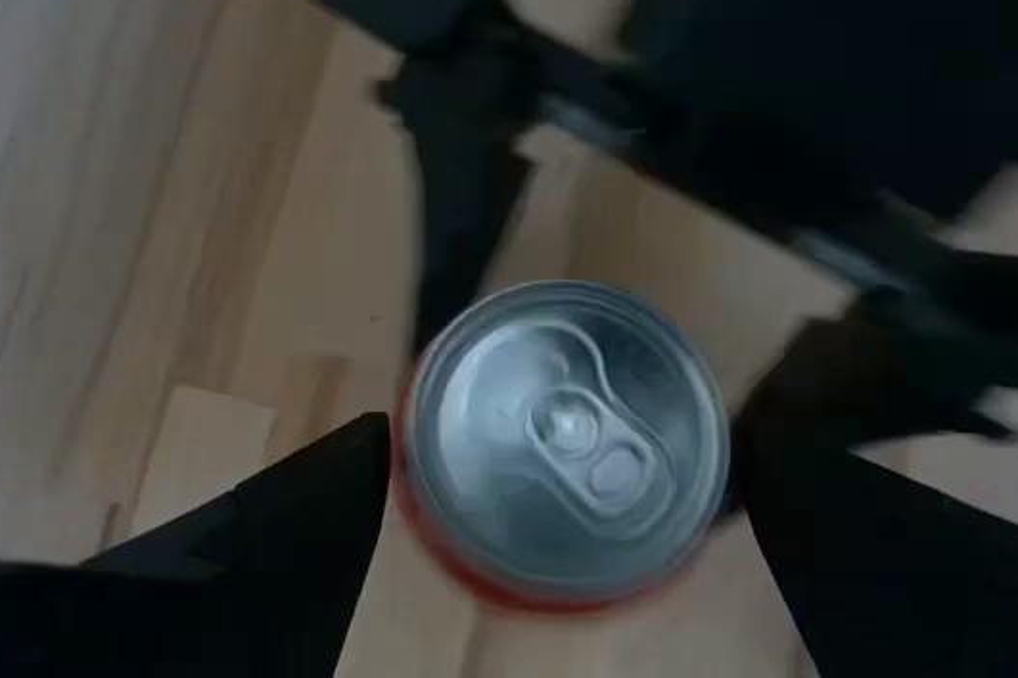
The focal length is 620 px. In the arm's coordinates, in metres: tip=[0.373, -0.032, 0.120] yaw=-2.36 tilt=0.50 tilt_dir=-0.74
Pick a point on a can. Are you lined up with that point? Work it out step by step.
Can: pixel (560, 437)
Where the gripper would land: (569, 447)
Error right in the image ≈ -0.002 m
Error up in the image ≈ 0.002 m
Image right, in the arm's axes = (cos(yaw), sin(yaw)) = (cos(-2.36), sin(-2.36)) = (-0.710, -0.704)
Image up, in the arm's axes = (-sin(yaw), cos(yaw)) = (0.704, -0.710)
Move = error right * image right + error up * image up = -0.002 * (-0.710, -0.704) + 0.002 * (0.704, -0.710) = (0.003, 0.000) m
Goal = tip + move = (0.373, -0.032) + (0.003, 0.000) = (0.376, -0.032) m
Length of the move = sqrt(0.003^2 + 0.000^2) = 0.003 m
Lined up (within 0.02 m)? 0.003 < 0.02, so yes
